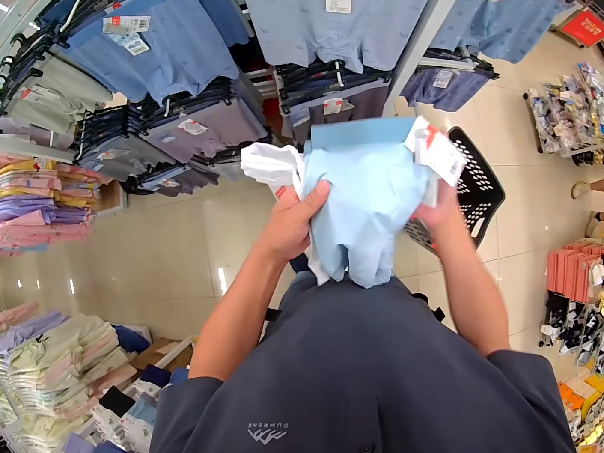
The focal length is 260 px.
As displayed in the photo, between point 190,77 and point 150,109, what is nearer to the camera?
point 190,77

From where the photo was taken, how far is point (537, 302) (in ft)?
4.103

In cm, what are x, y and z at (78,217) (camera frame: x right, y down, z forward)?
(-112.1, -5.2, 96.2)

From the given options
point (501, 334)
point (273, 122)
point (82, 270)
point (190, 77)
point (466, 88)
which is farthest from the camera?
point (82, 270)

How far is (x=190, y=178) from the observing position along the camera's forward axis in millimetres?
1109

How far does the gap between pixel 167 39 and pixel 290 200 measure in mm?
406

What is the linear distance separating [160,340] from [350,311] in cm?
165.3

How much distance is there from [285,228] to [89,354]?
120.6cm

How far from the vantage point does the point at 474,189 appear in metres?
1.032

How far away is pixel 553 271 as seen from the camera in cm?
119.4

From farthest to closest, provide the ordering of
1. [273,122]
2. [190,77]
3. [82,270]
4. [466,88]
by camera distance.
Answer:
[82,270]
[273,122]
[466,88]
[190,77]

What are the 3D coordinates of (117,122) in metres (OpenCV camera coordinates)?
(-0.559, -0.316, 0.607)

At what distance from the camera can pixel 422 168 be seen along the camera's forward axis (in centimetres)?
29.3

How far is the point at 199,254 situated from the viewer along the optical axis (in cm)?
148.6

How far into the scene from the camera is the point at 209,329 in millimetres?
332

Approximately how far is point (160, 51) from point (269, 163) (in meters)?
0.354

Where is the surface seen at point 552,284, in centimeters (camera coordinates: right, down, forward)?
(178.7, 40.8, 120.0)

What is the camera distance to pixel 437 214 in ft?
1.135

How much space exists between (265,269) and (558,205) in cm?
205.2

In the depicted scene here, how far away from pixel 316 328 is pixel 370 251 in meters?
0.119

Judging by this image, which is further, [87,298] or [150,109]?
[87,298]

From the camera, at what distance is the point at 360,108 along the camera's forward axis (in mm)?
666
